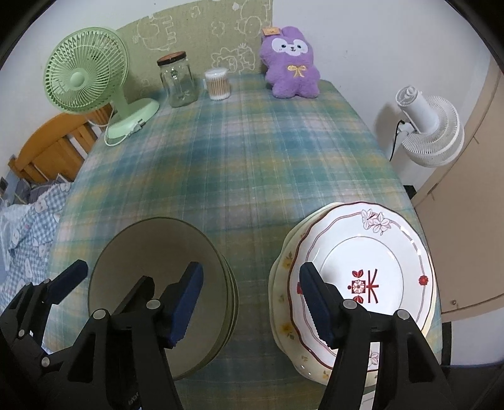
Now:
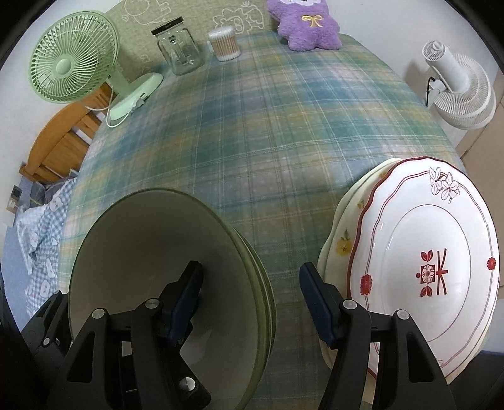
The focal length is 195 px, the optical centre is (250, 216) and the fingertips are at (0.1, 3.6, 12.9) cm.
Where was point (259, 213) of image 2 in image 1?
[231, 238]
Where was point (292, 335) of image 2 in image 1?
[253, 329]
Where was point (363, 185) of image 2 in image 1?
[308, 221]
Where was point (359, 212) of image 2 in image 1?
[299, 240]
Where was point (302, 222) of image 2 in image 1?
[262, 247]
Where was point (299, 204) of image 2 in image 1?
[261, 233]
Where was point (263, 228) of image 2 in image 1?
[234, 249]
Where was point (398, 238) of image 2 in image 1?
[332, 260]
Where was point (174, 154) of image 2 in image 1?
[167, 183]
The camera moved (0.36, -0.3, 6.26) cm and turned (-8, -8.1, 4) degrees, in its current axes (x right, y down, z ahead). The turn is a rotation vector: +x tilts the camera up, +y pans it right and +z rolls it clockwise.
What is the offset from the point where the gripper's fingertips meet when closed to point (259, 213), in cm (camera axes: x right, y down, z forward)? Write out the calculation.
In image 1: (231, 238)
Lens distortion: small
With the camera's turn undone = (231, 238) rotated by (8, 8.1, -4) degrees = (259, 211)
Disparity in y = 211 - 213 = -2 px, too small to triangulate
Estimated depth ~ 17.6 cm
Right of the camera = (x - centre x) * depth / focal length = (259 - 250) * 17.6 / 195 = 0.8 cm
Down from the camera = (y - centre y) * depth / focal length = (213 - 216) * 17.6 / 195 = -0.3 cm
From the fingertips = (right, down, depth) - fingertips = (0.8, -0.3, 17.6) - (0.1, 3.6, 12.9) = (0.7, -3.9, 4.7) cm
Between the fingers? no
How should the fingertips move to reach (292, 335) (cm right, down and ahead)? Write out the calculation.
In image 1: (253, 329)
Lens distortion: large, but it mostly cancels out here
With the camera's turn undone = (253, 329) rotated by (8, 8.1, -4) degrees = (286, 295)
Disparity in y = 295 - 335 = -40 px
Pixels from centre = 295 - 216 = 79 px
Depth = (focal length * move down - pixels from centre * move ahead) / disparity = (195 * (-0.3) - 79 * 6.26) / (-40) = (-58.5 - 494.54) / (-40) = -553.04 / (-40) = 13.8 cm
Right of the camera ~ 3.5 cm
Down from the camera ~ 9.9 cm
From the fingertips = (right, down, depth) - fingertips = (3.5, 9.9, 13.8) - (0.1, 3.6, 12.9) = (3.4, 6.3, 0.9) cm
Between the fingers? no
